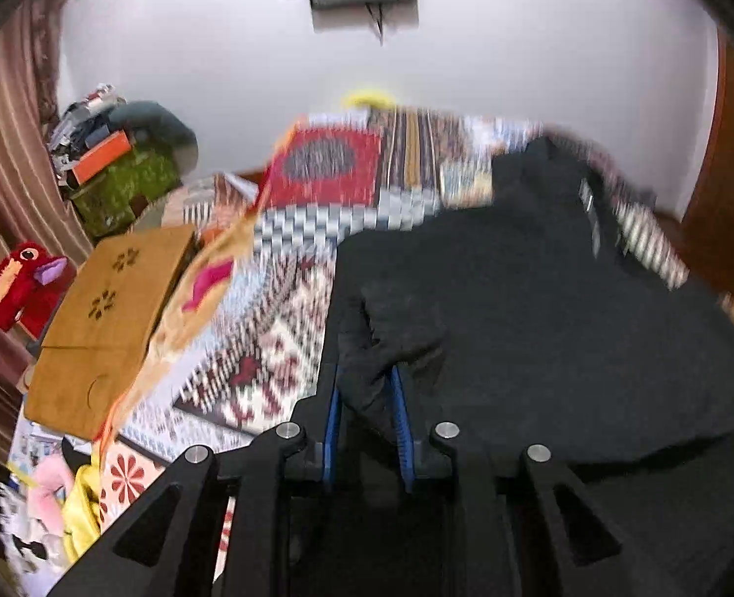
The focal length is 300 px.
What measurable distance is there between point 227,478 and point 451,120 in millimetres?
648

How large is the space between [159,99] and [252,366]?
1591mm

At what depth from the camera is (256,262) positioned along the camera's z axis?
35.1cm

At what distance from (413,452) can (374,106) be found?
4.427 ft

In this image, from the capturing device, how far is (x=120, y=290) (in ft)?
1.48

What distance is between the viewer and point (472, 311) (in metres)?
0.22

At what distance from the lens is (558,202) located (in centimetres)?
29.9

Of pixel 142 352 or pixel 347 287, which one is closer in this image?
pixel 347 287

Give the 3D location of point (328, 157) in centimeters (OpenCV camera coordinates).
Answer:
(-5.9, -21.6, 42.5)

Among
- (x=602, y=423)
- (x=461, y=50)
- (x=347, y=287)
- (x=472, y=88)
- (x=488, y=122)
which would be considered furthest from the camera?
(x=472, y=88)

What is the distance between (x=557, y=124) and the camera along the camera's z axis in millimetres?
1051

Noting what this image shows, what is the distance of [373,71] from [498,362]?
126.3 cm

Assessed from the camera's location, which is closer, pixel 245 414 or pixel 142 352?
pixel 245 414

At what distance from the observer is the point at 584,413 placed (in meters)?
0.16

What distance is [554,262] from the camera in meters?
0.25

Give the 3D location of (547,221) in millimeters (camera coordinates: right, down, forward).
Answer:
(195, -83, 276)

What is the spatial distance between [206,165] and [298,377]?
1531mm

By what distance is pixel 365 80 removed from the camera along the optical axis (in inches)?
40.22

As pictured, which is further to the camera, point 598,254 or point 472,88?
point 472,88

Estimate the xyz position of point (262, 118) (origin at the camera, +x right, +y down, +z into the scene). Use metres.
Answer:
(-0.476, -0.820, 1.144)

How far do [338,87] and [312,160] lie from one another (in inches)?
36.38

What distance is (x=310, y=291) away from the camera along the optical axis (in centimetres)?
31.2

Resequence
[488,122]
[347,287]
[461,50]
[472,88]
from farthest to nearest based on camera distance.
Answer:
[472,88] > [461,50] > [488,122] > [347,287]
